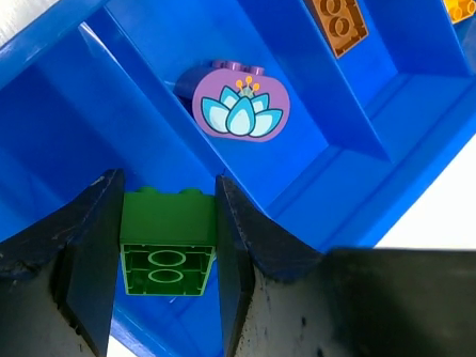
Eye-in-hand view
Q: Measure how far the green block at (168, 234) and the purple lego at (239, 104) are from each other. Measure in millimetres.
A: 121
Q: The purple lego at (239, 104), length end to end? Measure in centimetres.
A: 6.7
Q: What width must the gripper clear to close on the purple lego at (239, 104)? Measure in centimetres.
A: 4.2
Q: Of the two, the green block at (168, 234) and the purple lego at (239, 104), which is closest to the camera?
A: green block
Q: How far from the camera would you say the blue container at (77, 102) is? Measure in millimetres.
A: 236
